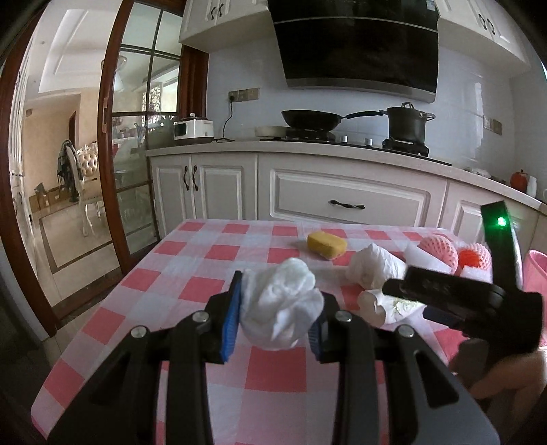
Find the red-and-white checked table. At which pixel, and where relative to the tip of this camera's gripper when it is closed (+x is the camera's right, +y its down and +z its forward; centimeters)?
(191, 288), offset (-12.0, 5.8, 15.7)

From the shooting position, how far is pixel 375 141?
109.5 centimetres

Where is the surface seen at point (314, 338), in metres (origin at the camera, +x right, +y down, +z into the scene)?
(0.018, 0.048, 0.079)

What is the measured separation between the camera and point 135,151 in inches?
45.62

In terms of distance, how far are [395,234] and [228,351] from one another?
1.739ft

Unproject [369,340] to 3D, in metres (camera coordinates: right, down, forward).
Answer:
(0.034, 0.041, 0.061)

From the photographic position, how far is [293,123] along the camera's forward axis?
927mm

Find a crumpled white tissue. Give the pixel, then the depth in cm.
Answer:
(280, 305), 8.8 cm

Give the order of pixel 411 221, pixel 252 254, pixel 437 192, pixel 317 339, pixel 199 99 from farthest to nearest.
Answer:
pixel 199 99 > pixel 411 221 > pixel 437 192 > pixel 252 254 > pixel 317 339

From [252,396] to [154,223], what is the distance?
1.57m

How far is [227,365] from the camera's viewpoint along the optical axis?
0.571 feet

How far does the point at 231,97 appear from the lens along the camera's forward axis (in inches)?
53.11

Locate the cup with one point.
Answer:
[379, 305]

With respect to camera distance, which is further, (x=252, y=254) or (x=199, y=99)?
(x=199, y=99)

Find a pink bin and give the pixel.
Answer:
(535, 270)

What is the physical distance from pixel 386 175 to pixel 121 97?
1.54m

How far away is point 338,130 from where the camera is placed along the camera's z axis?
1158mm

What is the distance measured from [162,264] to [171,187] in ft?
2.97

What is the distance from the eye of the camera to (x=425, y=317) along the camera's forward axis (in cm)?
19.3

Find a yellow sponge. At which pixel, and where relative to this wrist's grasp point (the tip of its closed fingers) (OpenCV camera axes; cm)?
(327, 245), offset (9.5, 0.0, 23.0)

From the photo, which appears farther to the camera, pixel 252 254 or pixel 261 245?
pixel 261 245

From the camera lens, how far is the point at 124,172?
111.8 centimetres
